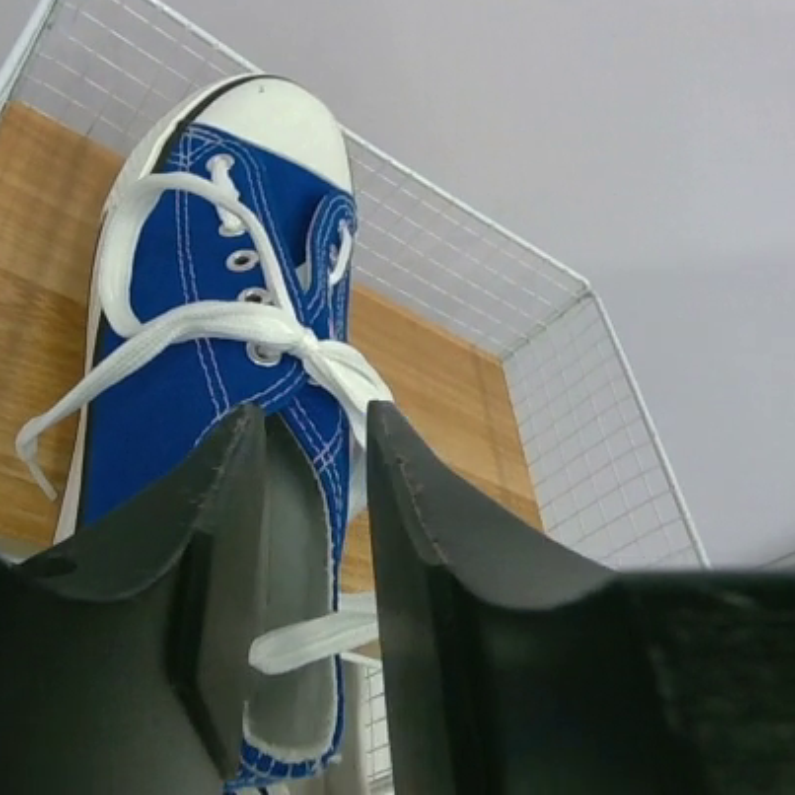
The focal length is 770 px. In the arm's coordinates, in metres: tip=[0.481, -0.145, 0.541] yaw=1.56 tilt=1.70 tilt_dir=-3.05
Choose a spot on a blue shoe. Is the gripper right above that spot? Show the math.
Blue shoe: pixel (221, 281)
Going straight down, the gripper lands at: (85, 630)
Gap right in the image ≈ -0.011 m (measured parallel to the ground, though from here the point appears right of the landing spot)
Gap up in the image ≈ 0.069 m
Image right, in the arm's axes = (cos(yaw), sin(yaw)) = (cos(1.56), sin(1.56)) = (0.011, 1.000)
Image up, in the arm's axes = (-sin(yaw), cos(yaw)) = (-1.000, 0.011)
Move = gap right × image right + gap up × image up = -0.011 × (0.011, 1.000) + 0.069 × (-1.000, 0.011) = (-0.069, -0.010) m
Target = tip + move = (0.481, -0.145) + (-0.069, -0.010) = (0.412, -0.155) m
Length of the move = √((-0.069)² + (-0.010)²) = 0.070 m
Lined up (within 0.02 m)? 0.070 ≥ 0.02, so no
